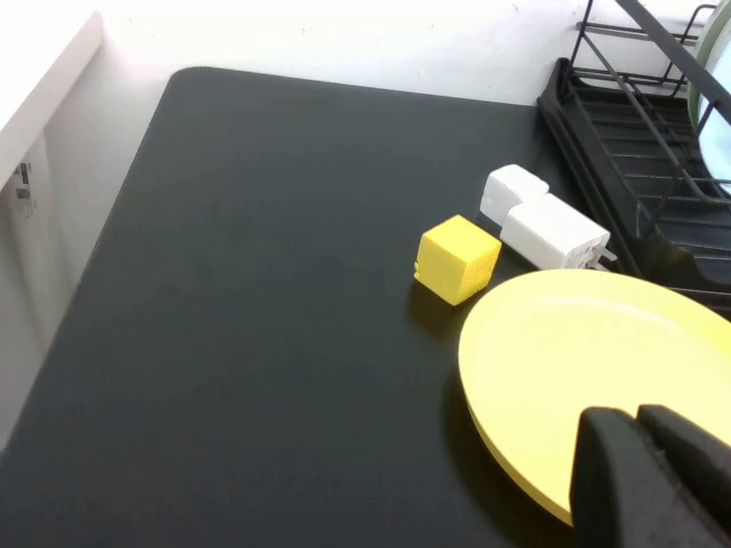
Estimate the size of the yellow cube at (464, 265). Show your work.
Real span ≈ 5.2 cm
Edge pixels: (422, 238), (488, 281)
Span in pixels = √((488 − 422)² + (281 − 238)²) = 79 px
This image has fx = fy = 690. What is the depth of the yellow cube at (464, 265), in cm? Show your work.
Depth = focal length × real span / span in pixels = 690 × 5.2 / 79 = 45.4 cm
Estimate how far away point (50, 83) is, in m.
0.570
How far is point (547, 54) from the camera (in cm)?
67.0
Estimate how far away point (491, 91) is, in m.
0.689
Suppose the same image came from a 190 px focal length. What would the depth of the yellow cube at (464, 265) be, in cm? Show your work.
Depth = focal length × real span / span in pixels = 190 × 5.2 / 79 = 12.5 cm
